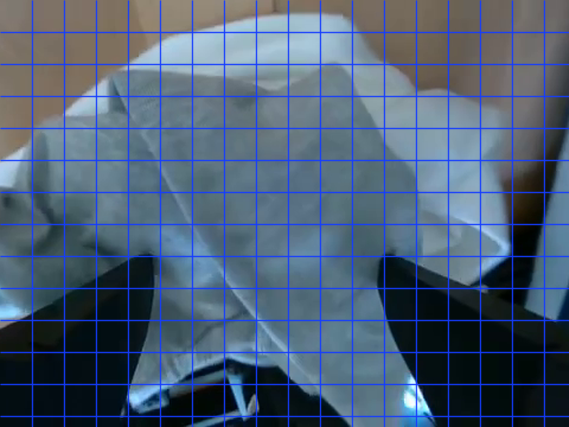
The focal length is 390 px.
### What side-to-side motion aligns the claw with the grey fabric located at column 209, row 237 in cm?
Left by 1.6 cm.

